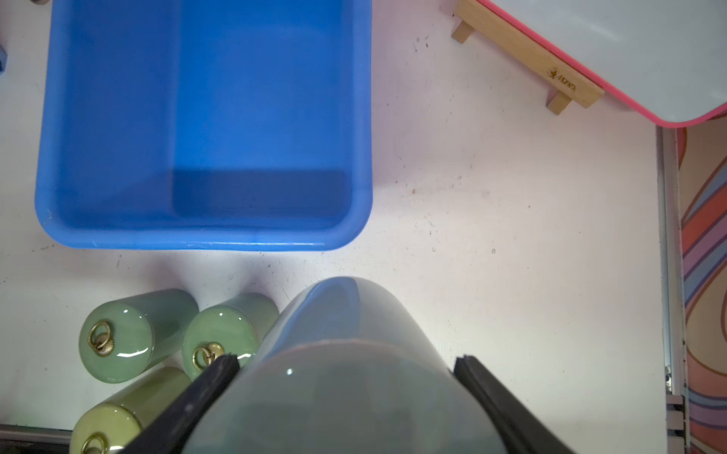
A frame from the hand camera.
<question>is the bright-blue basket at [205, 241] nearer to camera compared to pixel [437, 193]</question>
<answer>Yep</answer>
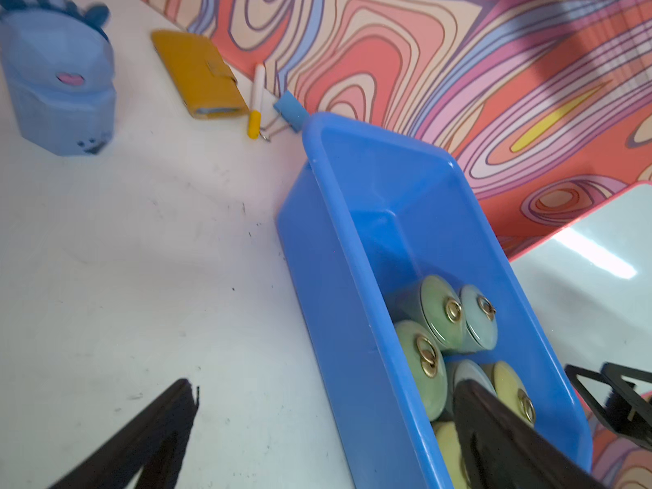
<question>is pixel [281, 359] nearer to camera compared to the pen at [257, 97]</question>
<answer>Yep</answer>
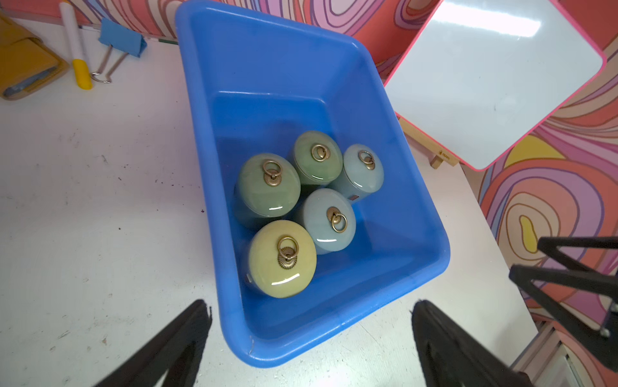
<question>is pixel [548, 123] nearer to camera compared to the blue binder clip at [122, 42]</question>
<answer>Nope</answer>
